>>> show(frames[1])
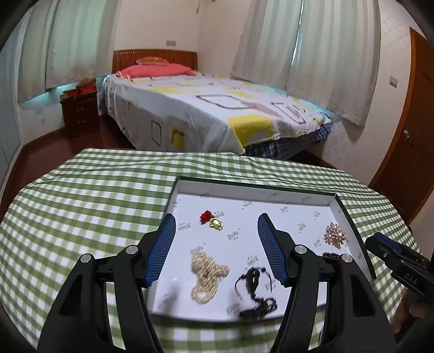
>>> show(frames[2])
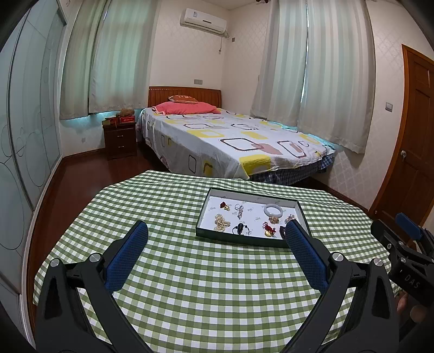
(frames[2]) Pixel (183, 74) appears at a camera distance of two thousand three hundred sixty-nine millimetres.
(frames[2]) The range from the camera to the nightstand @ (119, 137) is one thousand eight hundred sixty-seven millimetres.
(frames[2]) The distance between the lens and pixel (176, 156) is one thousand two hundred seventy-two millimetres.
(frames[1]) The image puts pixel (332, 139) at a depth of one thousand three hundred sixty-six millimetres.
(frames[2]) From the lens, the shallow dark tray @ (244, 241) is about four hundred seven millimetres away.
